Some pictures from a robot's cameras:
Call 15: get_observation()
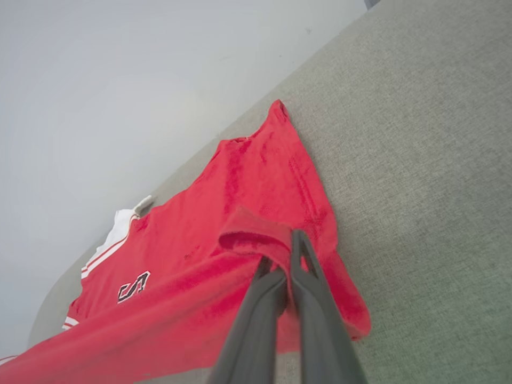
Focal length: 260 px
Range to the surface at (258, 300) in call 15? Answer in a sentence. The surface at (258, 300) in call 15 sits about 7.0 centimetres away.
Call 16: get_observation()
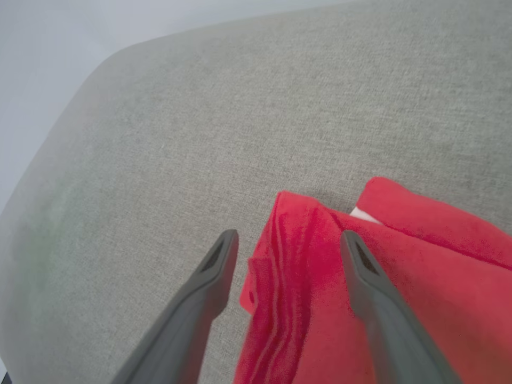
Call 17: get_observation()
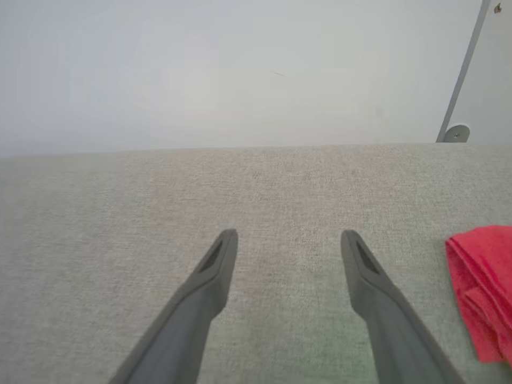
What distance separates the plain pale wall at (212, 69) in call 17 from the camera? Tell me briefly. 41.6 centimetres or so.
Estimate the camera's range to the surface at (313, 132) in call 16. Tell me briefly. 18.1 centimetres from the camera.
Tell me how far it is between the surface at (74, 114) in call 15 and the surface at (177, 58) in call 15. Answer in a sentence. I get 23.3 centimetres.
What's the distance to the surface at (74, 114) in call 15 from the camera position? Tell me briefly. Somewhere near 53.8 centimetres.
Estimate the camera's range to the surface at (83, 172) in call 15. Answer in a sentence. The camera is 64.1 centimetres from the surface at (83, 172) in call 15.
